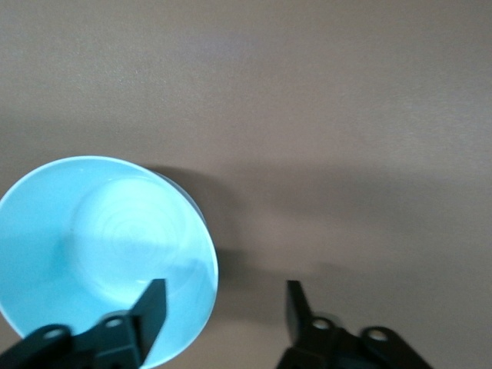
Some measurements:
lateral correction for the blue bowl at pixel (92,238) = left
